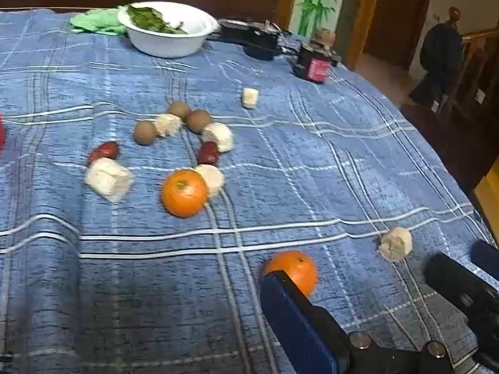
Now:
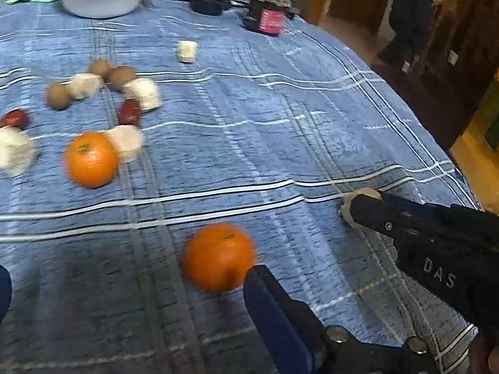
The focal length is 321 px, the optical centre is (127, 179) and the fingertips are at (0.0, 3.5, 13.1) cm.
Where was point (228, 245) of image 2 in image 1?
[300, 268]
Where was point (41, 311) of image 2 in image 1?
[145, 318]
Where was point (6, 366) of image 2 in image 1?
[116, 365]
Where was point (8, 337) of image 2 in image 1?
[117, 340]
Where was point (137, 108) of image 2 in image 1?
[216, 150]
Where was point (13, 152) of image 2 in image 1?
[115, 181]
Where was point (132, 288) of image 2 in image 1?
[220, 301]
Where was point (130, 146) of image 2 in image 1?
[213, 184]
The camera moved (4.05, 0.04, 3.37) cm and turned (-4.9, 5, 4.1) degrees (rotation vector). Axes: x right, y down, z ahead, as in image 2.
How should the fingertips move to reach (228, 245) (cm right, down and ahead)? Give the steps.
In image 1: (300, 268)
Lens distortion: too large to triangulate
Depth: about 13.4 cm
Right of the camera: about 4.4 cm
Down from the camera: about 2.9 cm
Offset = (right, down, depth) - fingertips = (4.4, 2.9, 13.4) - (0.0, 3.5, 13.1) = (4.4, -0.6, 0.3) cm
If I closed now, would that point be between the fingertips? maybe
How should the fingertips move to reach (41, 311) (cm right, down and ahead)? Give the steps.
In image 1: (145, 318)
Lens distortion: too large to triangulate
Depth: about 13.5 cm
Right of the camera: about -4.0 cm
Down from the camera: about 6.1 cm
Offset = (right, down, depth) - fingertips = (-4.0, 6.1, 13.5) - (0.0, 3.5, 13.1) = (-4.0, 2.6, 0.4) cm
If I closed now, would that point be between the fingertips? no
